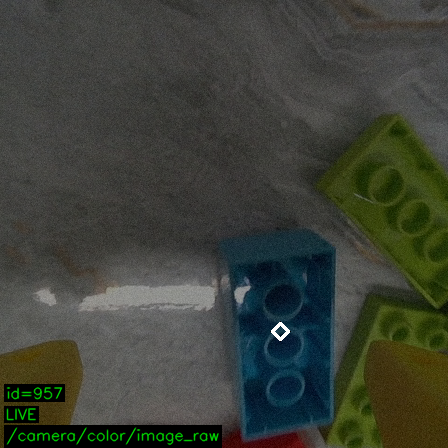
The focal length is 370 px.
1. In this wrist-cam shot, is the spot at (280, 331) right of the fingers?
yes
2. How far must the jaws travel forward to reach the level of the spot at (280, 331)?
0.02 metres
